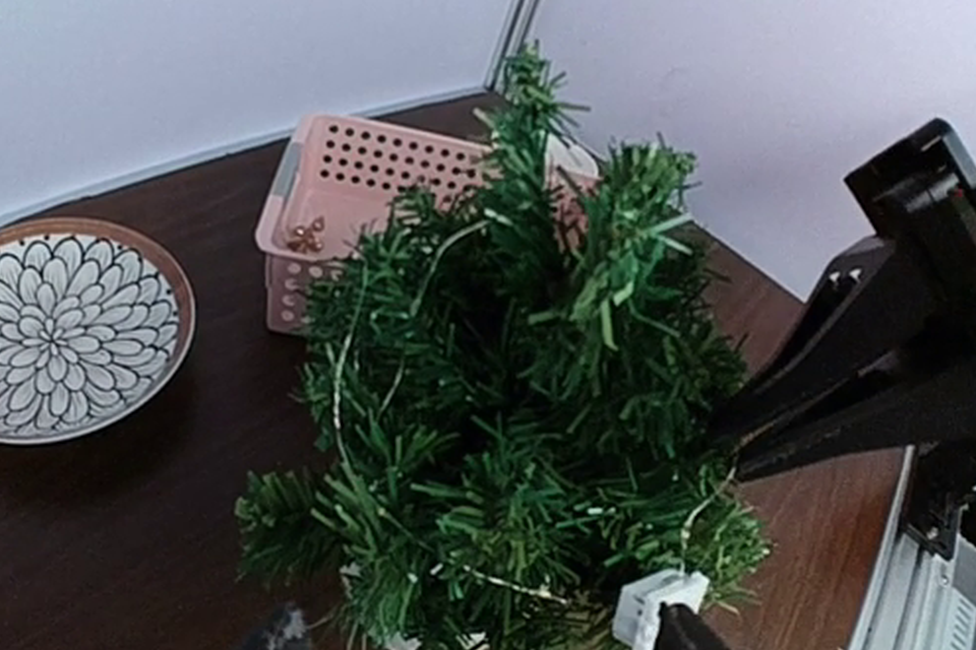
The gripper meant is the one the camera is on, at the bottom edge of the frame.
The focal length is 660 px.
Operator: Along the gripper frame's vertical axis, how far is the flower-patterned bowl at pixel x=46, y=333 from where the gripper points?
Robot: Down: 9.8 centimetres.
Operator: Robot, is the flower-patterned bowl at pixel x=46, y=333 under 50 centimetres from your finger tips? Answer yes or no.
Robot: Yes.
